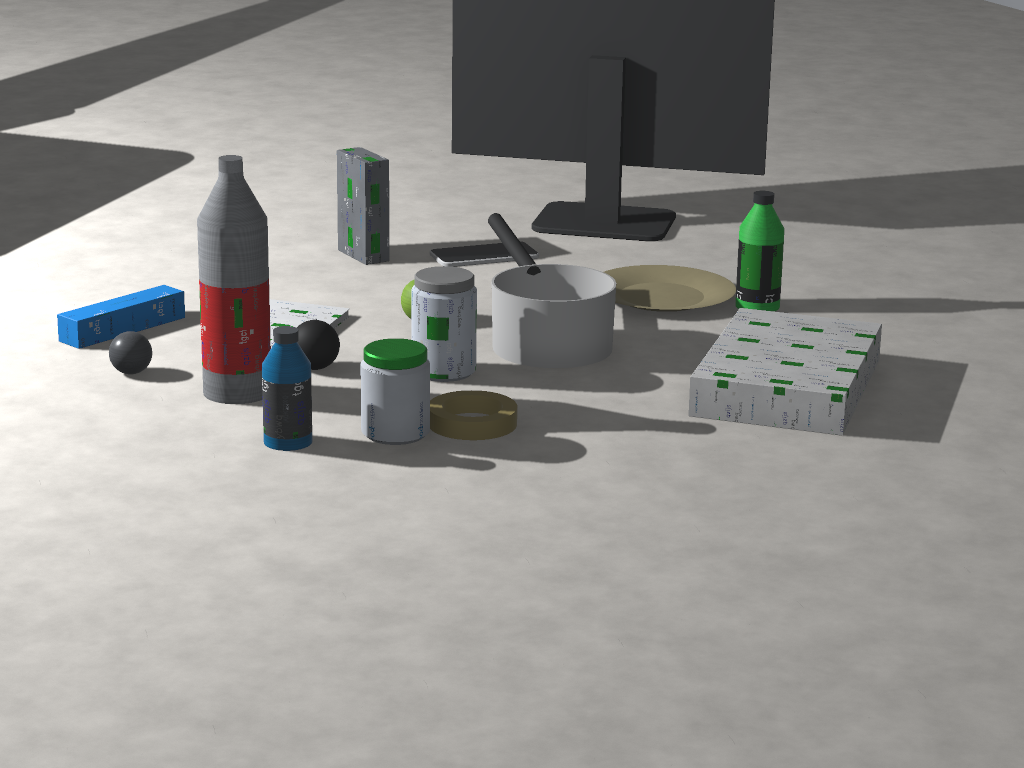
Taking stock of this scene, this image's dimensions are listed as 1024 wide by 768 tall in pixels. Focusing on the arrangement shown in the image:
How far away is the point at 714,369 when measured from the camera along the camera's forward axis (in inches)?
108.25

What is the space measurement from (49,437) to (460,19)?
118.6 cm

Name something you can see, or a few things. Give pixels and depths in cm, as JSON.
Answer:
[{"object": "monitor", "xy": [613, 95], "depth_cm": 346.5}]

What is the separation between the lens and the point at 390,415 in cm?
261.7

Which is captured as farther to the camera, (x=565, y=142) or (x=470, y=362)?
(x=565, y=142)

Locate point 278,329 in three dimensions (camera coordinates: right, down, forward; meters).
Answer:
(-0.280, -0.065, 2.592)

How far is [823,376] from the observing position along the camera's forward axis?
2.73 metres

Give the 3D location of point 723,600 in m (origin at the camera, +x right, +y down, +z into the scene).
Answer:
(0.219, 0.224, 2.244)

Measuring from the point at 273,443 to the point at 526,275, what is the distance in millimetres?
558

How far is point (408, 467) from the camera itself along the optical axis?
257.0 cm

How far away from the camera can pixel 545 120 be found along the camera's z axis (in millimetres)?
3531

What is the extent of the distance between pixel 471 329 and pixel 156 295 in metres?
0.49

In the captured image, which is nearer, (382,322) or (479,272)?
(382,322)

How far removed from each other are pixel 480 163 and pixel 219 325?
129.0 cm

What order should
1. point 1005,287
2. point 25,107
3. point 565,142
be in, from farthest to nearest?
point 25,107 → point 565,142 → point 1005,287

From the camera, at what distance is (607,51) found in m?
3.47

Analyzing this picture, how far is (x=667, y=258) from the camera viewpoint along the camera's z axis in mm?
3391

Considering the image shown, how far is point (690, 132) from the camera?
11.432 ft
